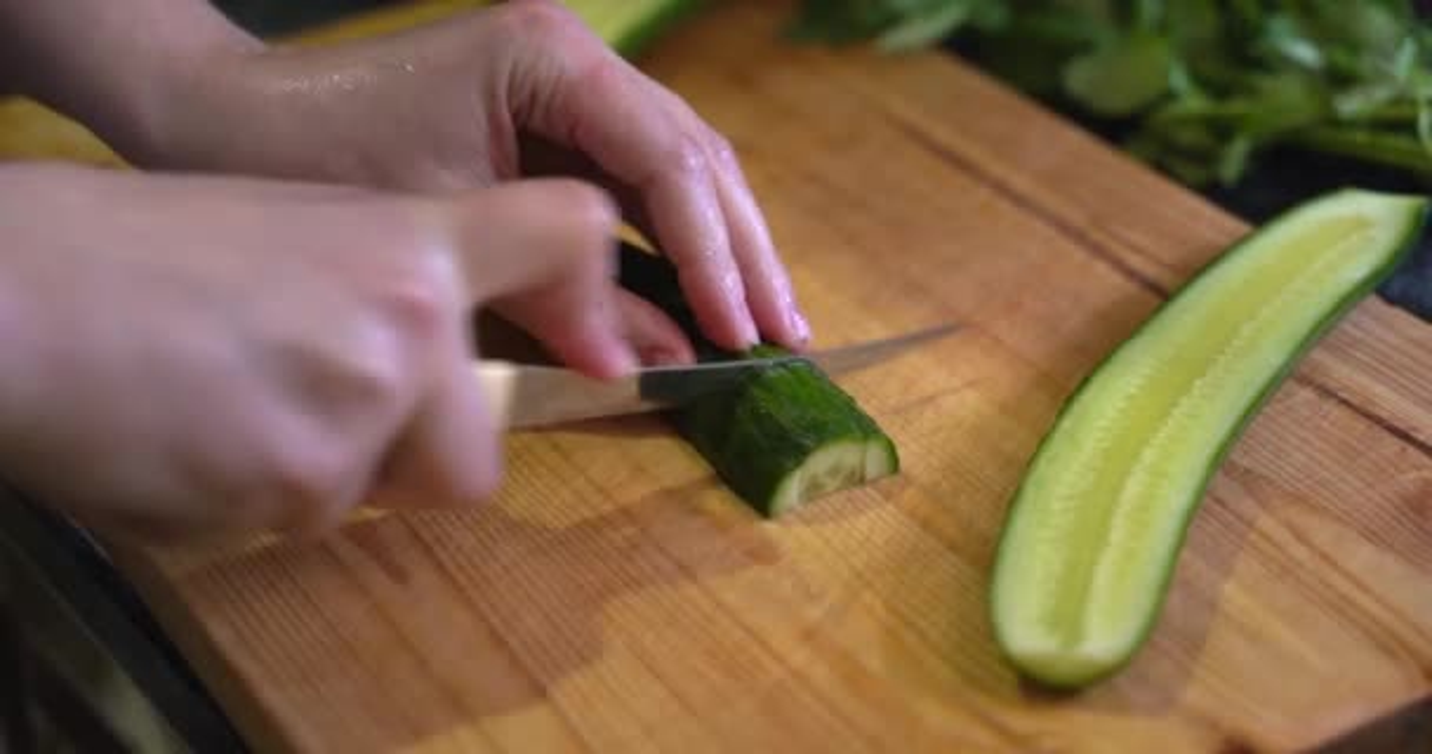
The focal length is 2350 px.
The cucumber seen at (1174, 430) is at a depth of 63.2cm.
Measured from the camera, the knife seen at (653, 382) is 62.6cm away.
The real width of the cucumber seen at (1174, 430) is roughly 4.2cm.
